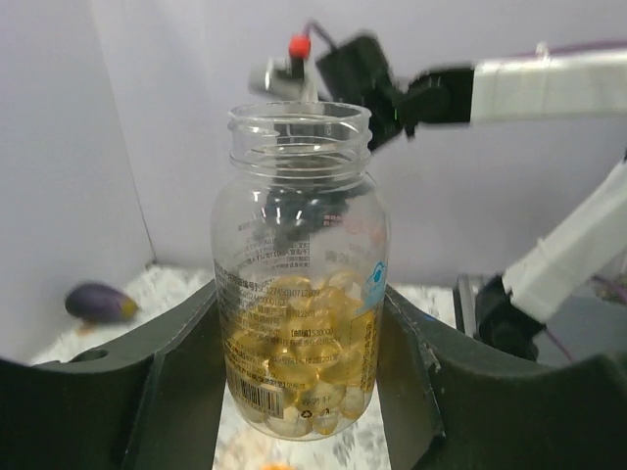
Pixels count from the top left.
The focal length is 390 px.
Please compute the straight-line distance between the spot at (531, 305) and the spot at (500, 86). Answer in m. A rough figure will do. It comes to 0.25 metres.
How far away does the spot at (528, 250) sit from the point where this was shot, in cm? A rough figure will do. Around 74 centimetres.
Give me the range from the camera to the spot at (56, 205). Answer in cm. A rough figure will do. Around 72 centimetres.
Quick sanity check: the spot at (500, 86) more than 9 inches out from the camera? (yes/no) Yes
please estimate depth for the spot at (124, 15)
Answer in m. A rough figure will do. Somewhere near 0.76 metres.
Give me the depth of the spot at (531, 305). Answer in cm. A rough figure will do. I'd say 45 centimetres.
